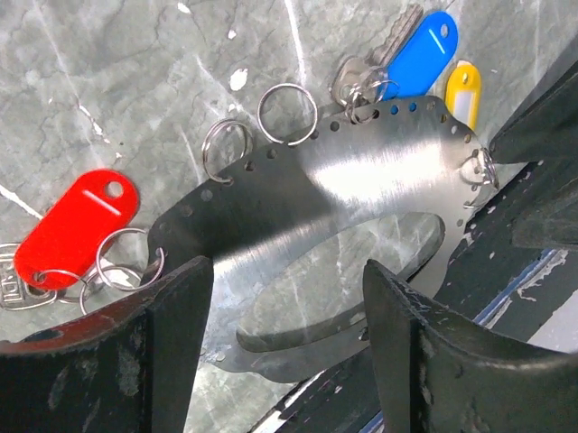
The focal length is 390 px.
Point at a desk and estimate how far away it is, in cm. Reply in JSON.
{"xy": [56, 81], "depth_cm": 12.2}
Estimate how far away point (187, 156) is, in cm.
14.5
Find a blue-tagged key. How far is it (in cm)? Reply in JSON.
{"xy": [422, 54], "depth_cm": 16.6}
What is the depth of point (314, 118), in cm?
15.9
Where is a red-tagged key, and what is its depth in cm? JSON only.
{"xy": [74, 230], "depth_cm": 13.6}
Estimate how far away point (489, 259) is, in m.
0.229
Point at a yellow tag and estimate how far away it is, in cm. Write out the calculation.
Position in the image: (462, 90)
Edges: (458, 119), (467, 62)
Size in the image = sqrt((467 - 458)^2 + (119 - 62)^2) = 58 px
Physical size: about 2.6 cm
Depth = focal length * physical size / size in the image = 390 * 2.6 / 58 = 17.5 cm
